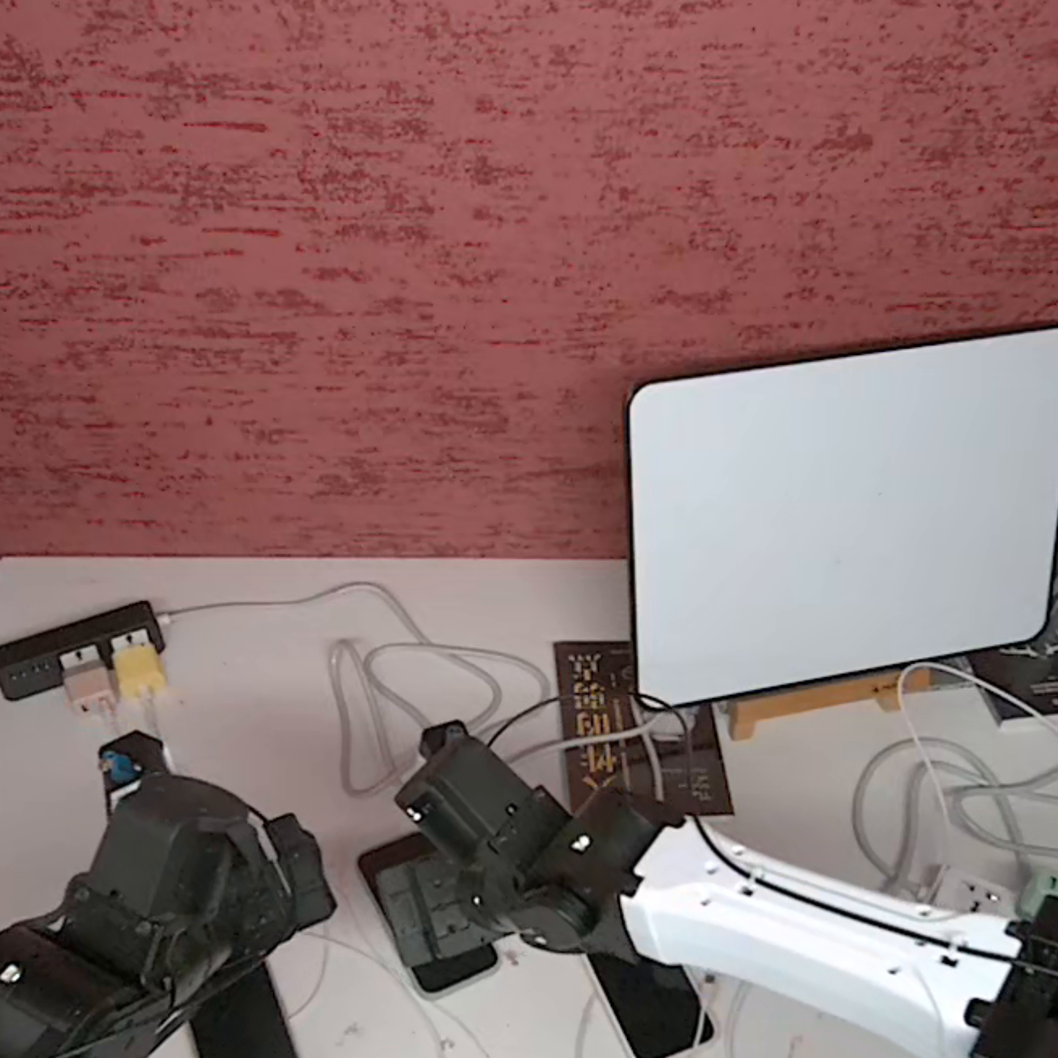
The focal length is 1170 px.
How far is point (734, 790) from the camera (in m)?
1.065
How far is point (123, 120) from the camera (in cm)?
89.5
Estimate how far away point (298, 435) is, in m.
1.134
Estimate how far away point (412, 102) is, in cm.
88.4
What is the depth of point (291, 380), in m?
1.083
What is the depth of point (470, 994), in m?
0.938
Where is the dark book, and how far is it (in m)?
(604, 724), 1.098 m
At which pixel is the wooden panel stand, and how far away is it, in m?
(745, 719), 1.082 m
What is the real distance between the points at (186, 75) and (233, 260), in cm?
15.1
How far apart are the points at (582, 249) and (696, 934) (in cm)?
63.3
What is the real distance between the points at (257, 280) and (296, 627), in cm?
34.9
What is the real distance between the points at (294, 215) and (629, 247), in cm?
27.8
